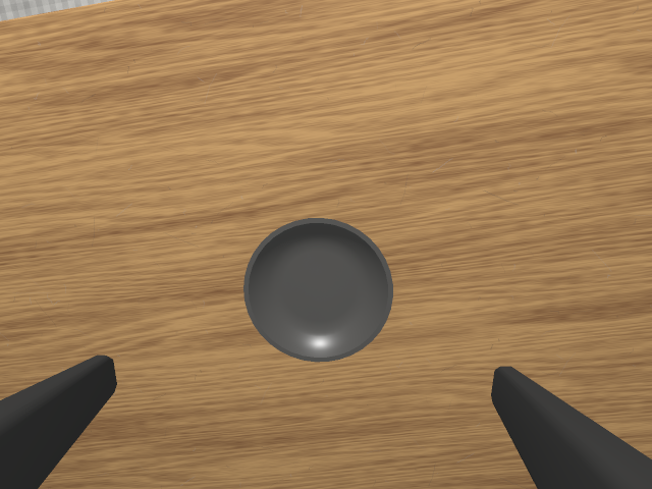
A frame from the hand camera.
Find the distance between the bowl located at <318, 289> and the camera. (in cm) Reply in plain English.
The camera sees the bowl located at <318, 289> at a depth of 22.0cm.
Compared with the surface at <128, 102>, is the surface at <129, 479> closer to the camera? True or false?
false
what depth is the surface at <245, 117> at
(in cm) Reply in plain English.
The camera sees the surface at <245, 117> at a depth of 20.7cm.
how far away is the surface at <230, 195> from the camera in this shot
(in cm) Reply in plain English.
The surface at <230, 195> has a depth from the camera of 21.6cm.
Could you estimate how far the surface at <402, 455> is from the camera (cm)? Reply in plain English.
The picture puts the surface at <402, 455> at a depth of 24.2cm.
